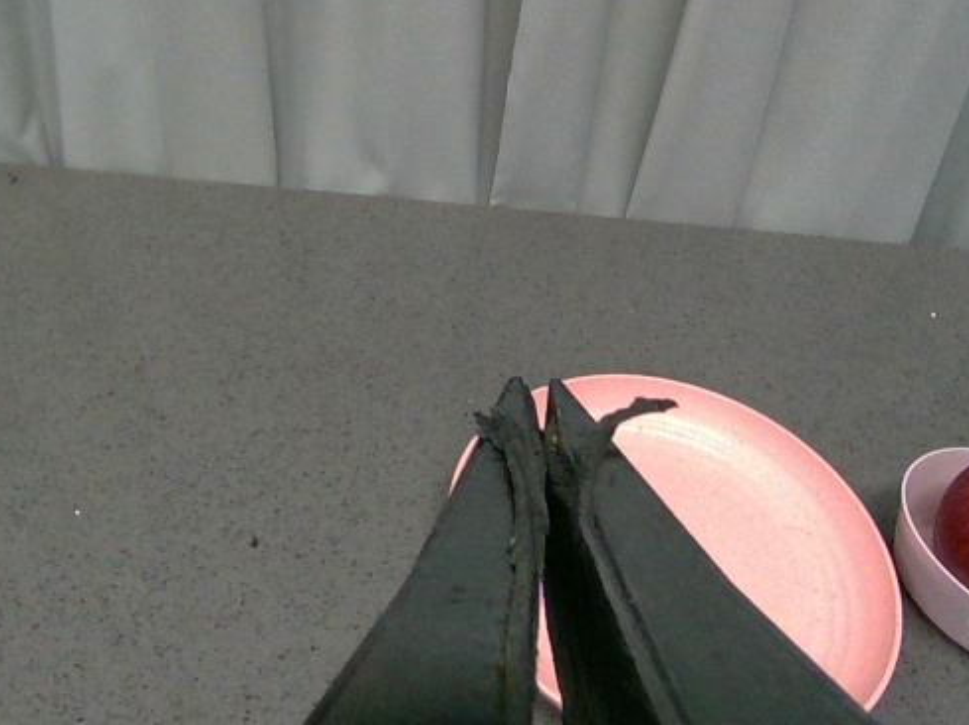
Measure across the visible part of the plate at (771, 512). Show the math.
True span ≈ 19.4 cm
Opposite edges: (633, 376), (898, 641)
Span in pixels = √((898 − 633)² + (641 − 376)²) = 375 px
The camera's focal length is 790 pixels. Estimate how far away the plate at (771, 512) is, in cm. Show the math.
Depth = focal length × true span ÷ span in pixels = 790 × 19.4 ÷ 375 = 40.9 cm
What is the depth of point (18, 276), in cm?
60.7
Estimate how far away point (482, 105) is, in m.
0.692
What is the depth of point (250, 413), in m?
0.496
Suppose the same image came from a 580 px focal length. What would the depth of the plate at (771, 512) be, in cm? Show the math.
Depth = focal length × true span ÷ span in pixels = 580 × 19.4 ÷ 375 = 30.0 cm
